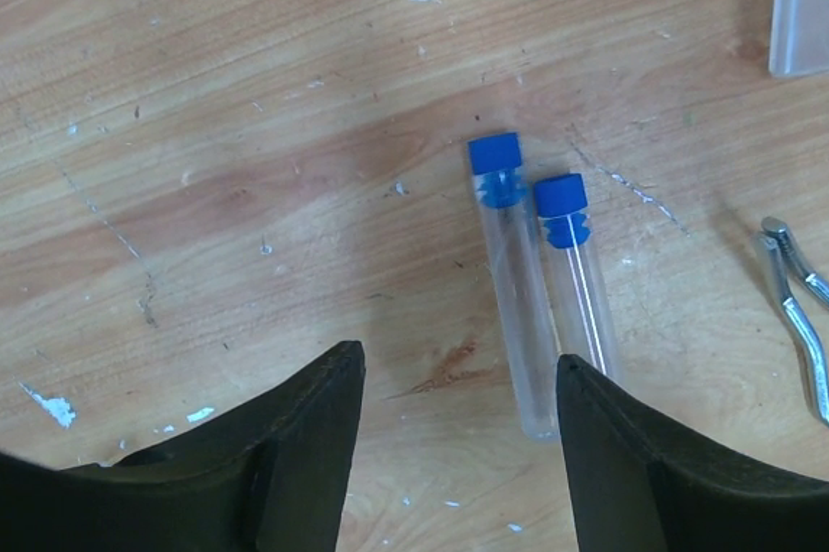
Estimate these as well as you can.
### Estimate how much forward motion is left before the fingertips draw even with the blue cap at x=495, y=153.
Close to 1.2 in.

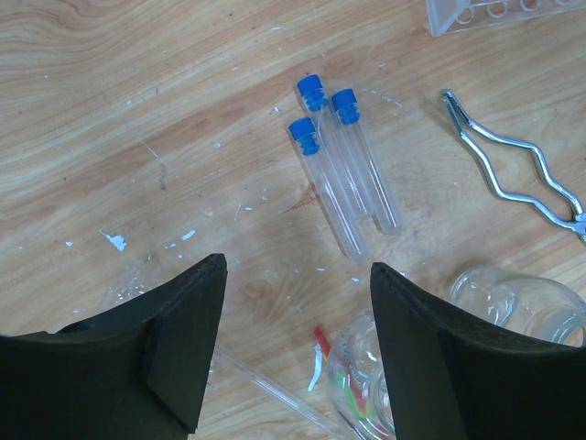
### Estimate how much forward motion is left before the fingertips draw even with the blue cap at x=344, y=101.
Close to 3.7 in.

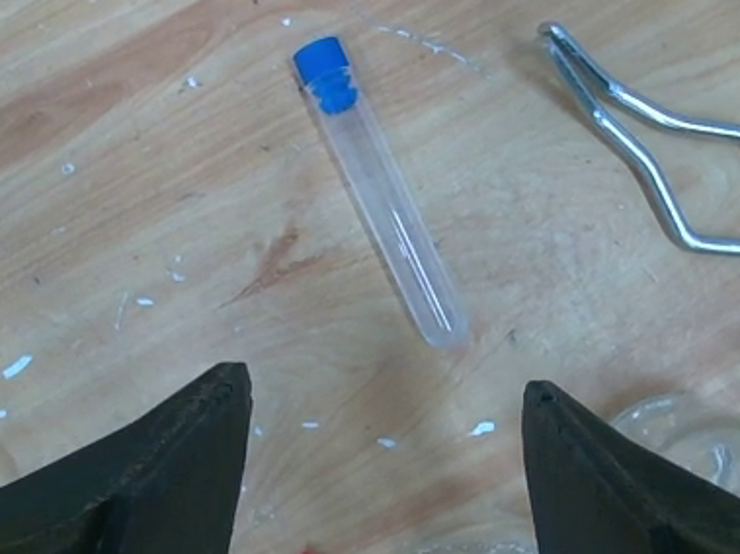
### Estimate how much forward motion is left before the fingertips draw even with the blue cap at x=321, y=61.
Close to 3.4 in.

